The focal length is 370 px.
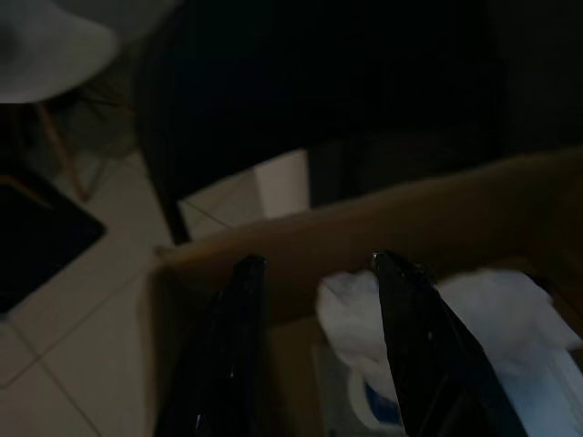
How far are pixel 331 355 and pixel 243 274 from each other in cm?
33.1

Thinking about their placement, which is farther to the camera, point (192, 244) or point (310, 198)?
point (310, 198)

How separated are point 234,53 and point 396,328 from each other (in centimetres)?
33.3

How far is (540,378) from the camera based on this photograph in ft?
1.08

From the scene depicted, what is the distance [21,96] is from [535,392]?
3.686 feet

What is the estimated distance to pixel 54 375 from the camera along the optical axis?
0.83 metres

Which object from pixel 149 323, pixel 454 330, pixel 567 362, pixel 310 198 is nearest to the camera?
pixel 454 330

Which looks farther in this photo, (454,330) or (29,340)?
(29,340)

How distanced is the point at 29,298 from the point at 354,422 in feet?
3.16

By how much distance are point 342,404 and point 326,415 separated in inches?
0.75

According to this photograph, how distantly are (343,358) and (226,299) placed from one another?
29.7 centimetres

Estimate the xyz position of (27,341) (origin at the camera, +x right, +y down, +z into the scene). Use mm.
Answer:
(-634, 300, 885)

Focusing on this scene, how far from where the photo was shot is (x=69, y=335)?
2.904ft

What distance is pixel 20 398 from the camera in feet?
2.66

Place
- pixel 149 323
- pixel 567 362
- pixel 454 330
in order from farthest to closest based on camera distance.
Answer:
pixel 567 362 > pixel 149 323 > pixel 454 330

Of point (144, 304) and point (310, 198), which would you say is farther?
point (310, 198)

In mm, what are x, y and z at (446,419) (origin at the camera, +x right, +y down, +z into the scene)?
(28, 38, 69)

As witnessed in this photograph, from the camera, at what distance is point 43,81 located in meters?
0.94

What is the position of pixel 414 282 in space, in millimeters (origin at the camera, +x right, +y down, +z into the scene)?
(28, 15, 86)

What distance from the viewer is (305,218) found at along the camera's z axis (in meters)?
0.31

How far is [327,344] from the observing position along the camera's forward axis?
0.40 meters

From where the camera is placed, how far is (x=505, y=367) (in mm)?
321

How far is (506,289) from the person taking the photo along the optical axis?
307 mm
